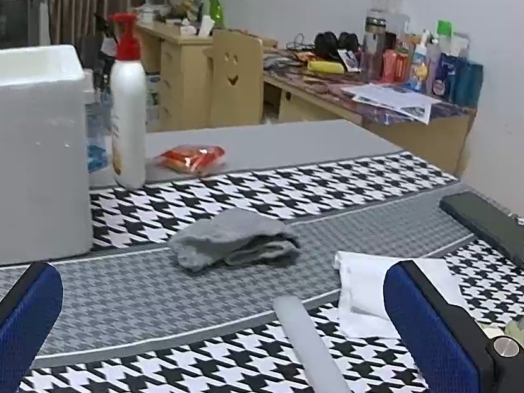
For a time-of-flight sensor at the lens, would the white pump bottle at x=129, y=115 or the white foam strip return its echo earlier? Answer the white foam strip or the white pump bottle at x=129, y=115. the white foam strip
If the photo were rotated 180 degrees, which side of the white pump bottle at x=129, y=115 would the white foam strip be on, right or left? left
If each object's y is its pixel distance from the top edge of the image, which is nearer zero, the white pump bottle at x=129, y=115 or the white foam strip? the white pump bottle
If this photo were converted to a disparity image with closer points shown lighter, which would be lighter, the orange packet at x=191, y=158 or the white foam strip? the white foam strip
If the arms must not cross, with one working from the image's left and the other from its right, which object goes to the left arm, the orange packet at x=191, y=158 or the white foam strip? the orange packet
